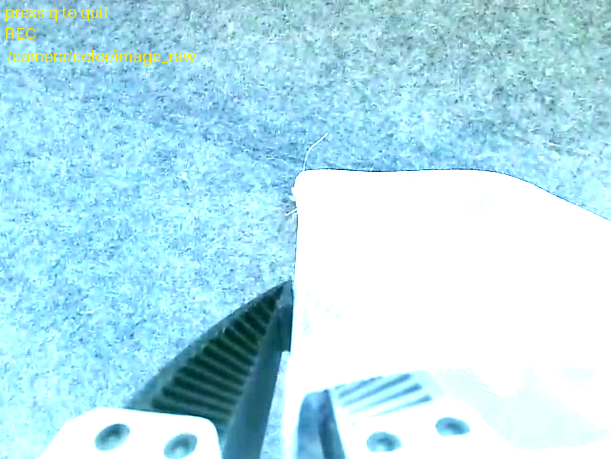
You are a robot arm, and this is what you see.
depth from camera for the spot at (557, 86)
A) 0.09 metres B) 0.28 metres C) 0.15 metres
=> B
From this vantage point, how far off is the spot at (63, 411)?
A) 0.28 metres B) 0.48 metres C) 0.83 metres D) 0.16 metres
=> A
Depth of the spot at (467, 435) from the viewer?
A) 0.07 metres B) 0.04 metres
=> A
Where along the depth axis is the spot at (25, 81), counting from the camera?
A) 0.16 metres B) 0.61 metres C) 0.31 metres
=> C
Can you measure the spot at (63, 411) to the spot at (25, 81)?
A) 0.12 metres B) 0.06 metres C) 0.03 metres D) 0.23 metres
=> D
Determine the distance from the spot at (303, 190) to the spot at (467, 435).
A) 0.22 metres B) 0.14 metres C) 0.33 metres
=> A
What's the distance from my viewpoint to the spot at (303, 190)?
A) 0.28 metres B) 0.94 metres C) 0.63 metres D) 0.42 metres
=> A
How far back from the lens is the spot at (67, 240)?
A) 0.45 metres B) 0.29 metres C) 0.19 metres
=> B
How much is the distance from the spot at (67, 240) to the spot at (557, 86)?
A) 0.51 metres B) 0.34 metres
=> B
